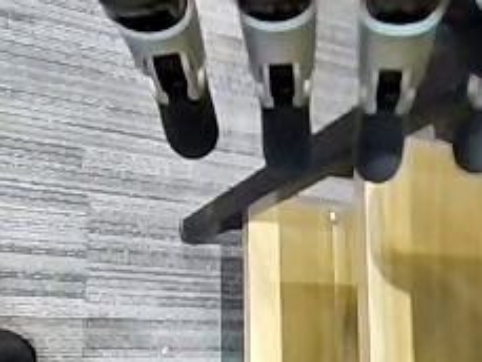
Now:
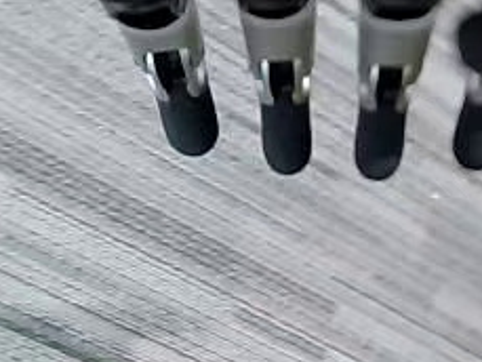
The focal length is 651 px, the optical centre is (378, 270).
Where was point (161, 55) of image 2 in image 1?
on the gripper
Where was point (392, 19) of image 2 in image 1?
on the gripper
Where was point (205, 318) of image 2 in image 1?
out of view
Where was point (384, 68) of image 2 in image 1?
on the gripper
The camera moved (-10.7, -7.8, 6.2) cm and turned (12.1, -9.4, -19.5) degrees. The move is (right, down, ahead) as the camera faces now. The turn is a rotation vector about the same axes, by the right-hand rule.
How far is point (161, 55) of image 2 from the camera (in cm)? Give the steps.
In image 1: it moves with the camera, so can't triangulate
Depth ≈ 14.1 cm
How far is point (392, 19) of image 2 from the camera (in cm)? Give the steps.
In image 1: it moves with the camera, so can't triangulate
Depth ≈ 12.2 cm
